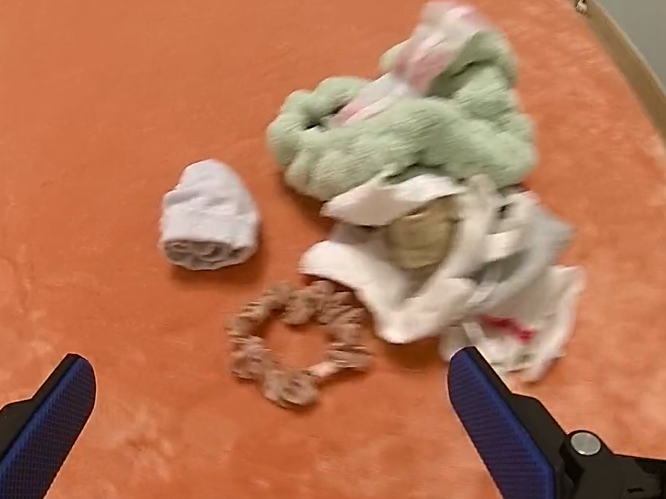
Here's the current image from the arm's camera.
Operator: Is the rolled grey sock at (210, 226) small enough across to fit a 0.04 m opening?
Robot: no
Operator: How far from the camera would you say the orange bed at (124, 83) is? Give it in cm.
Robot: It's 42.2 cm away.
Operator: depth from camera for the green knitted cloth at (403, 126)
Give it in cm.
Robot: Around 21.9 cm.
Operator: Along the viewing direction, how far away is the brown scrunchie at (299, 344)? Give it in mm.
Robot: It's about 243 mm away.
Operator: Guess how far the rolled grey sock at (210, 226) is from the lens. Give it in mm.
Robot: I'd say 254 mm.
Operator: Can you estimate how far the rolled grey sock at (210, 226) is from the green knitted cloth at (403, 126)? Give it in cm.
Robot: approx 12.2 cm
